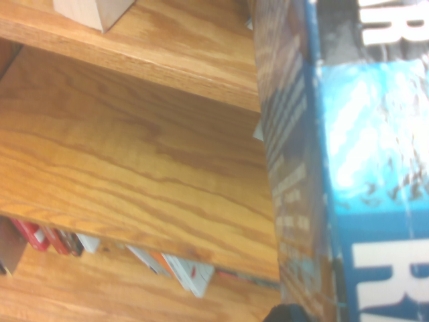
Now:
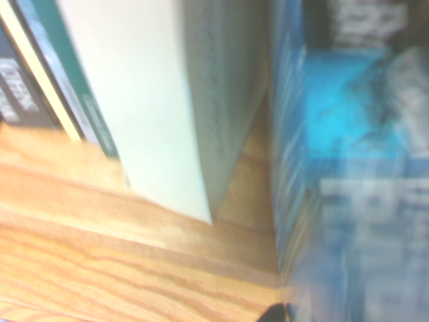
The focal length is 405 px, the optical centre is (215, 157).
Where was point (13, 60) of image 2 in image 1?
out of view
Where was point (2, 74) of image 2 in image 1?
out of view
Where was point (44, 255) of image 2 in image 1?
[12, 161]
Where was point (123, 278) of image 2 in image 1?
[78, 182]
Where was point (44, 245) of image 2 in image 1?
[12, 154]
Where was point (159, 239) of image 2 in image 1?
[76, 37]
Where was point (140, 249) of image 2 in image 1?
[64, 46]
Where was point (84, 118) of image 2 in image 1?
out of view
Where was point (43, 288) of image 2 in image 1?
[10, 185]
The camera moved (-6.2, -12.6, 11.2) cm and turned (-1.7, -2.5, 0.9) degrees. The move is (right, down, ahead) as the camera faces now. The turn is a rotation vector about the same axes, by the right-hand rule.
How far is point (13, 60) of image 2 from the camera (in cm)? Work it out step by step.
Match in image 1: out of view, so can't triangulate
Depth by eye ≈ 15.6 cm
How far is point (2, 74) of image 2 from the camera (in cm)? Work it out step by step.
Match in image 1: out of view, so can't triangulate
Depth by eye ≈ 16.3 cm
